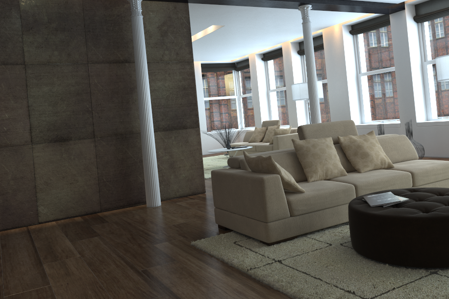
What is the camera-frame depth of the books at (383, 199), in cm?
327.4
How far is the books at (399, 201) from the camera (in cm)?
327.3
